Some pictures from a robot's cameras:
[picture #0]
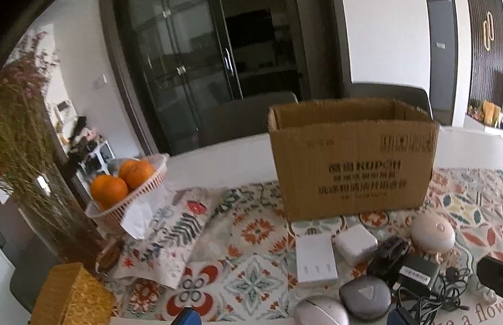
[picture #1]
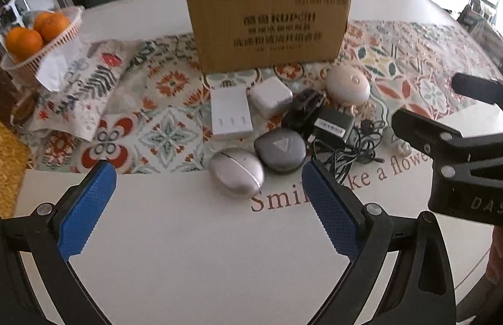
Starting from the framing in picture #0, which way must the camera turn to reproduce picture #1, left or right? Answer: right
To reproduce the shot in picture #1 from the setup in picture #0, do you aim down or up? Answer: down
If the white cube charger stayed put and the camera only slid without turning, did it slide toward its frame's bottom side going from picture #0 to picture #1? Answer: yes
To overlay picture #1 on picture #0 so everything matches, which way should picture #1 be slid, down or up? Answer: down
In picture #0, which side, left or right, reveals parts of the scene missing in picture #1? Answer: left
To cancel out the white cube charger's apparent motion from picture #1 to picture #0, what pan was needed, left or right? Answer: right
